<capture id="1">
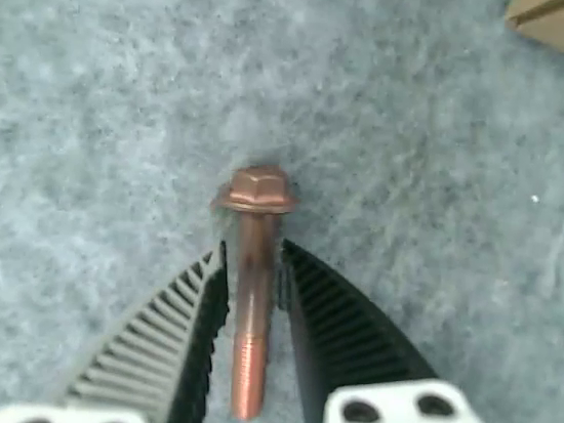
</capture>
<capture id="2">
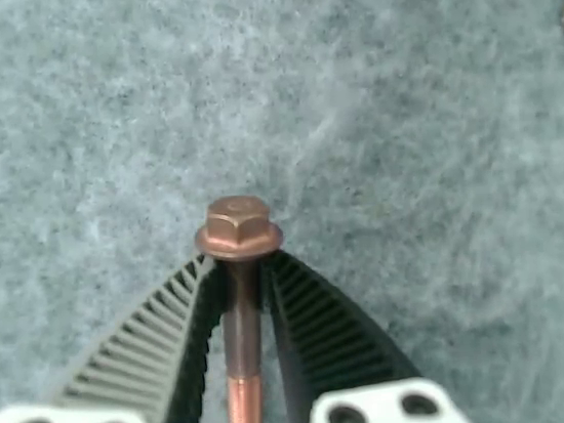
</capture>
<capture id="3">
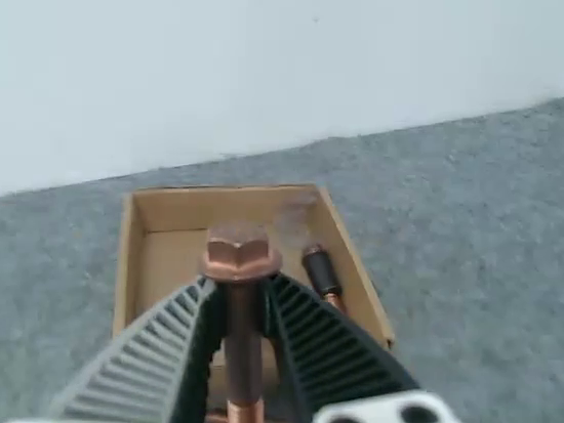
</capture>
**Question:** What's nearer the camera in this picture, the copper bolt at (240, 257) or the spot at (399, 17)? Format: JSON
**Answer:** {"result": "copper bolt at (240, 257)"}

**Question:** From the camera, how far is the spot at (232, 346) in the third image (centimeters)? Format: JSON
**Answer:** {"result_cm": 12.2}

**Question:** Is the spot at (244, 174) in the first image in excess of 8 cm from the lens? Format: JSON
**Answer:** {"result": true}

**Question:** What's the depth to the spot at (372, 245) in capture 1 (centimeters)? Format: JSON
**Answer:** {"result_cm": 13.2}

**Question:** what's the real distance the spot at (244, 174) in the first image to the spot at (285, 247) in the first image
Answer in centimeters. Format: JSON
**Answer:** {"result_cm": 2.2}

